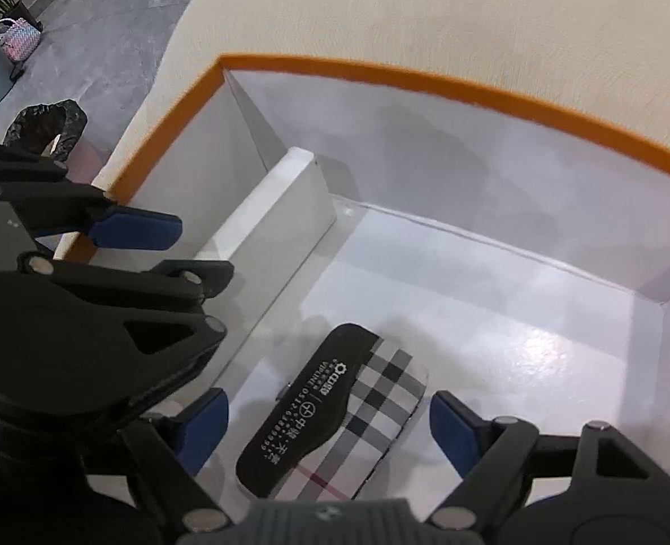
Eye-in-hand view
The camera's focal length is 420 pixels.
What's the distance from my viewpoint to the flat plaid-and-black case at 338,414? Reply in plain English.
Close to 18.6 cm.
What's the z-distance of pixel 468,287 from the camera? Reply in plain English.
It's about 23.0 cm away.
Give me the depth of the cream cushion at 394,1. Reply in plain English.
Approximately 25.4 cm.
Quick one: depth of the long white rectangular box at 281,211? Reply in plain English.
Close to 21.8 cm.
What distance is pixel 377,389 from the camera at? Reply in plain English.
I'd say 18.9 cm.
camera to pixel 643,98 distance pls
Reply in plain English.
Its depth is about 20.3 cm.
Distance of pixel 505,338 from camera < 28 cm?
Yes
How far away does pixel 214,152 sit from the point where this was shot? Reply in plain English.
Its depth is about 21.8 cm.
